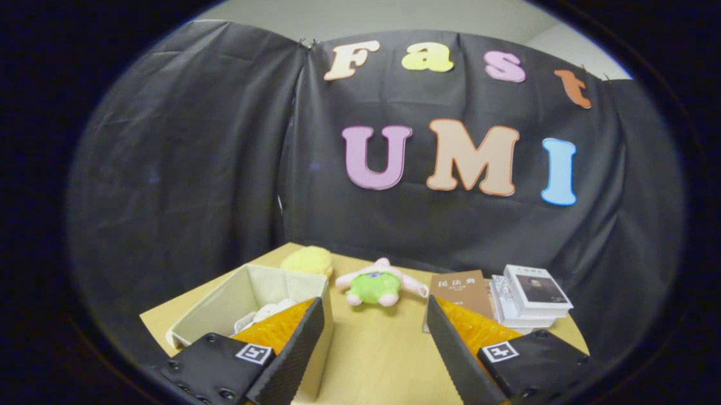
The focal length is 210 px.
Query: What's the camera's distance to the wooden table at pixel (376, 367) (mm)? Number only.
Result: 293
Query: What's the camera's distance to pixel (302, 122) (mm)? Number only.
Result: 1077
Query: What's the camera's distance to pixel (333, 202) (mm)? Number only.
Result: 1044
